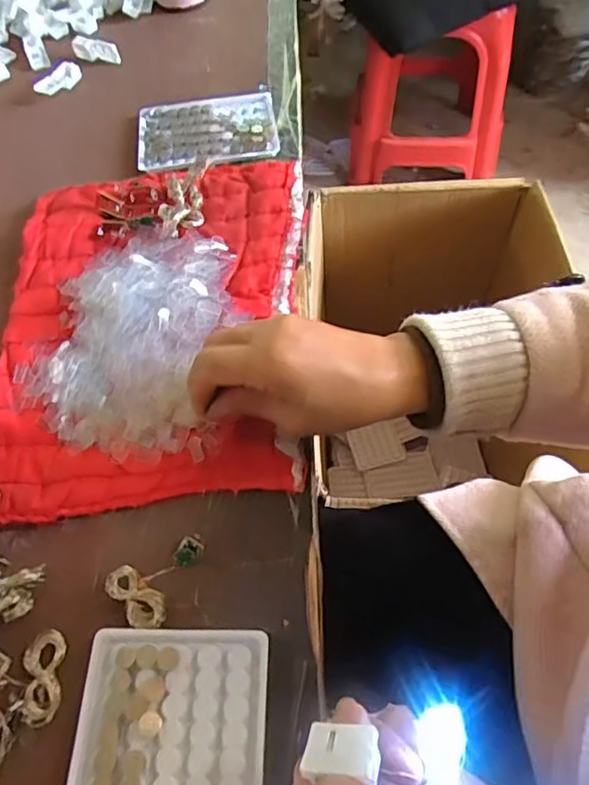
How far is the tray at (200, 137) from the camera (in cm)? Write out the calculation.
Endpoints: (137, 144), (276, 123)
Real size ≈ 13.4 cm
Size in the image = √((276 − 137)² + (144 − 123)²) = 141 px
Focal length ≈ 550 px
Distance from the camera = focal length × real size / size in the image = 550 × 13.4 / 141 = 52.3 cm
